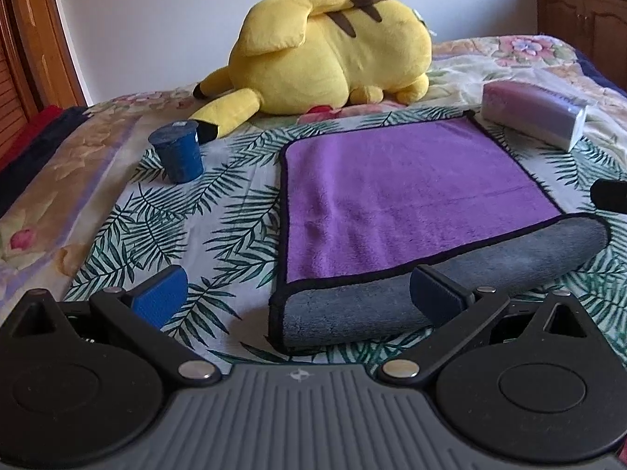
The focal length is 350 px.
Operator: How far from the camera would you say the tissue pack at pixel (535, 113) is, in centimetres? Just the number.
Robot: 38.9
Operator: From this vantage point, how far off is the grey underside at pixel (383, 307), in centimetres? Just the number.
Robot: 22.1
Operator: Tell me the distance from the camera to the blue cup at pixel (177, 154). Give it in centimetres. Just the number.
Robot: 40.9
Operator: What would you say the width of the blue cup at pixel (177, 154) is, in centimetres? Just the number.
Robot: 5.6
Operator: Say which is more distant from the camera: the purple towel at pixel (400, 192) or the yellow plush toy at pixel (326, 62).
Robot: yellow plush toy
